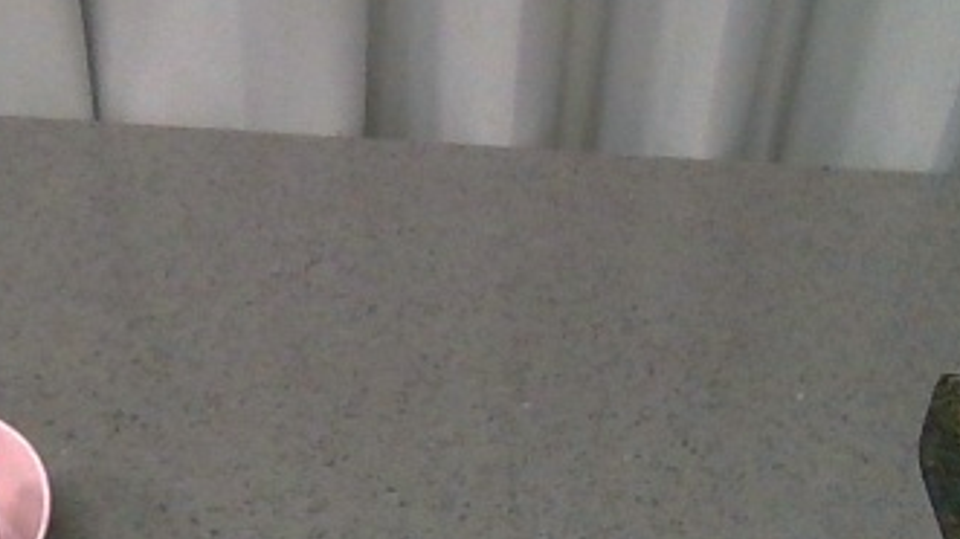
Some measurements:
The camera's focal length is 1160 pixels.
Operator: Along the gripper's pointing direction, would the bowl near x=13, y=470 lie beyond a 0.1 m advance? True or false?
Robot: True
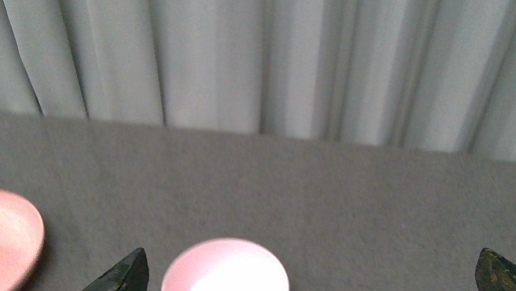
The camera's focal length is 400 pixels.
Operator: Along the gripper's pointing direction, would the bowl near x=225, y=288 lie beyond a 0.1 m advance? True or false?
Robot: True
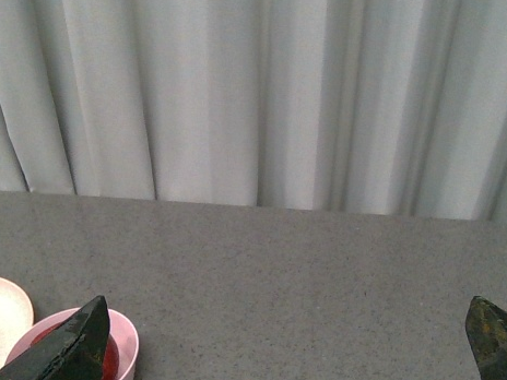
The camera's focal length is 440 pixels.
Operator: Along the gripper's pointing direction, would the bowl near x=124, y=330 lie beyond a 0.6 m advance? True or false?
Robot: False
